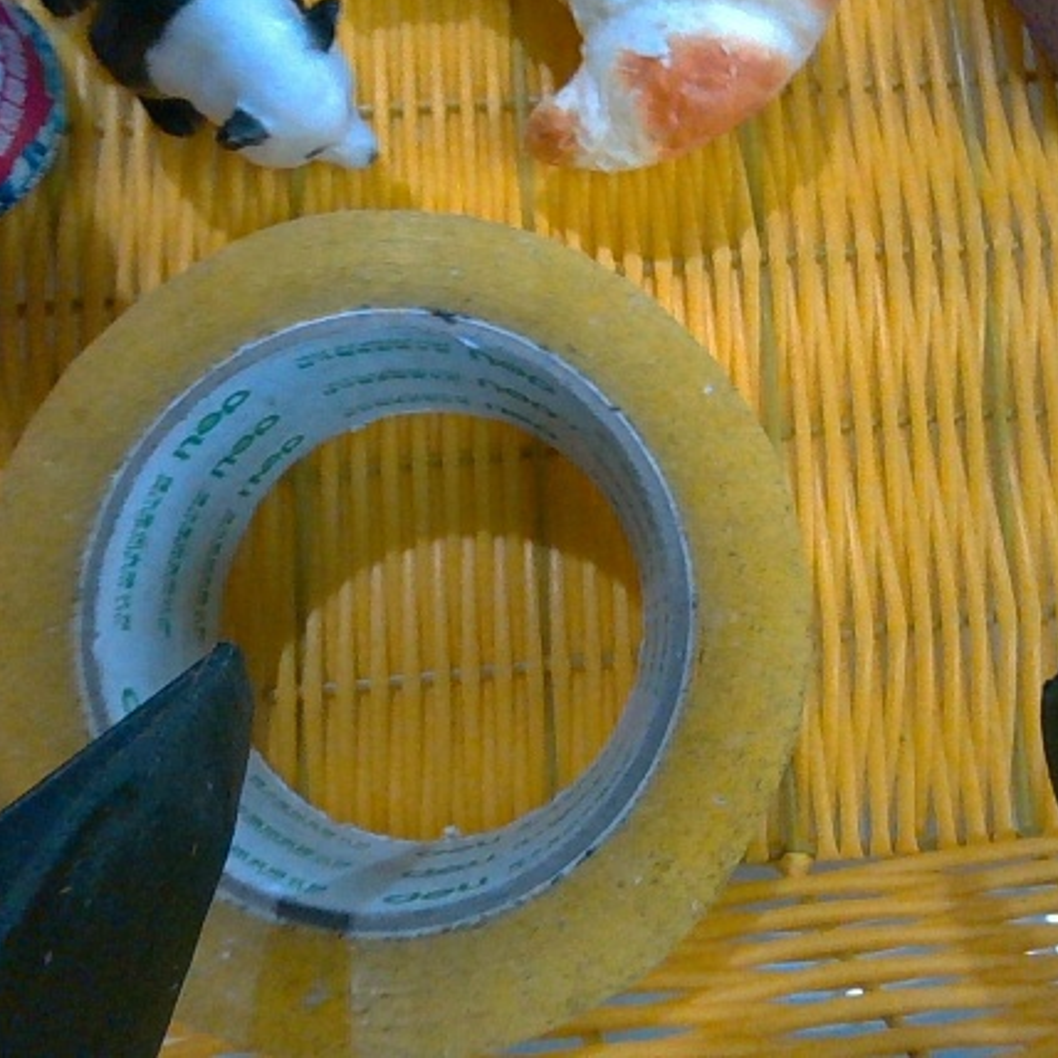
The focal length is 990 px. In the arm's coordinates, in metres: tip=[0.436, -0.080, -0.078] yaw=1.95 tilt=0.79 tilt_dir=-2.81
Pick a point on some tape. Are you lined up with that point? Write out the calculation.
Tape: pixel (747, 616)
Spot straight below the gripper: (566, 707)
Error right in the picture ≈ 0.019 m
Error up in the picture ≈ 0.011 m
Picture right, in the arm's axes = (cos(yaw), sin(yaw)) = (cos(1.95), sin(1.95)) = (-0.370, 0.929)
Picture up, in the arm's axes = (-sin(yaw), cos(yaw)) = (-0.929, -0.370)
Move = error right * picture right + error up * picture up = 0.019 * (-0.370, 0.929) + 0.011 * (-0.929, -0.370) = (-0.017, 0.014) m
Goal = tip + move = (0.436, -0.080) + (-0.017, 0.014) = (0.419, -0.066) m
Distance to move = sqrt((-0.017)^2 + 0.014^2) = 0.022 m
Lined up (within 0.02 m)? 0.022 >= 0.02, so no
